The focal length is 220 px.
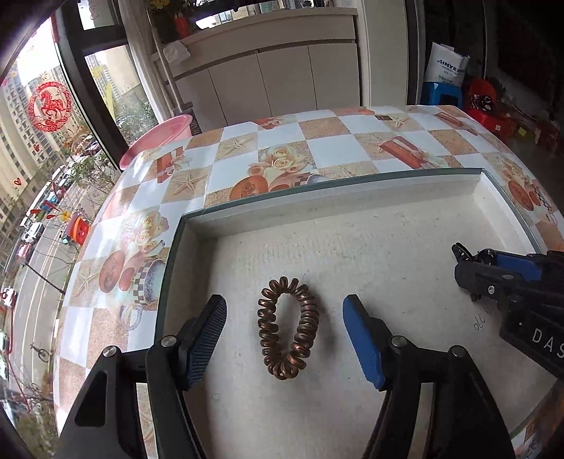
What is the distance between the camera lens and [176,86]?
0.901 metres

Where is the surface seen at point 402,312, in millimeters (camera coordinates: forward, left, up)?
(120, -75, -45)

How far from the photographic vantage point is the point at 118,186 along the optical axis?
0.939ft

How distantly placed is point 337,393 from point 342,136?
279 mm

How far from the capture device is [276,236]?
0.174 m

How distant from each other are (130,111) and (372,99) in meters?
1.425

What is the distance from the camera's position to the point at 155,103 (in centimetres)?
95.8

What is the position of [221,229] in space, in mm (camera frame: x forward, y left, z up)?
(177, 53, 10)

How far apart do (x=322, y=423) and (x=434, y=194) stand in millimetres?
199

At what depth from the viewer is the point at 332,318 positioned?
0.420 ft

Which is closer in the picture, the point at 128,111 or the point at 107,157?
the point at 107,157

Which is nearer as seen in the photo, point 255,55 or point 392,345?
point 392,345

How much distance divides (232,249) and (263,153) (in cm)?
14.7

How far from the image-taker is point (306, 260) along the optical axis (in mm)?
157

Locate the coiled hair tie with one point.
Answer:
(288, 328)

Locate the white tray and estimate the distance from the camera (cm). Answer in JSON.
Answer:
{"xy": [388, 201], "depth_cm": 16.7}

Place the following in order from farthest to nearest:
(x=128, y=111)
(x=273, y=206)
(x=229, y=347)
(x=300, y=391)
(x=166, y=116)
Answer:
1. (x=166, y=116)
2. (x=128, y=111)
3. (x=273, y=206)
4. (x=229, y=347)
5. (x=300, y=391)

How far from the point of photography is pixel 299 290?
0.434 feet

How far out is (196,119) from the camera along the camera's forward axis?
106.5 cm
